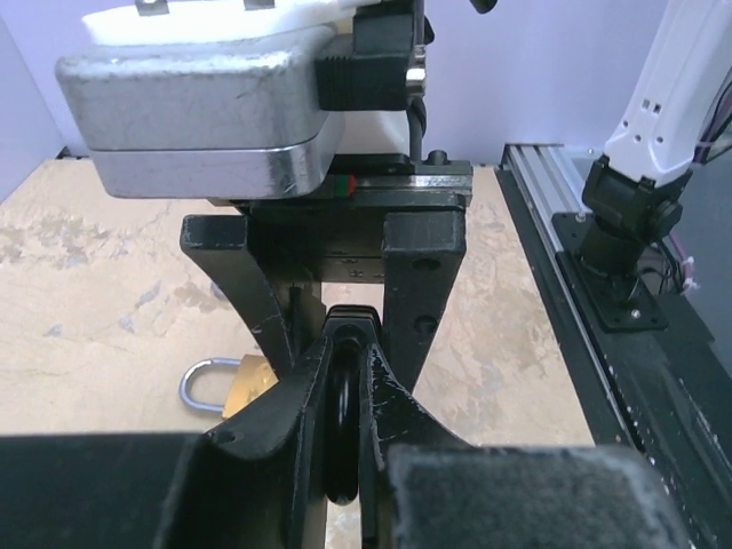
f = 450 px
### Depth to the key at [340, 440], please. Reply in plain English.
The key at [340, 440] appears at a camera distance of 11.0 cm.

### Who's closer to the camera, the surface at [683, 217] or the surface at [595, 378]? Reply in plain English.
Weighing the surface at [683, 217] against the surface at [595, 378] for camera distance, the nearer is the surface at [595, 378].

### Tell which is farther away: the surface at [157, 249] or the surface at [37, 395]. Reply in plain English.
When the surface at [157, 249] and the surface at [37, 395] are compared by camera distance, the farther is the surface at [157, 249].

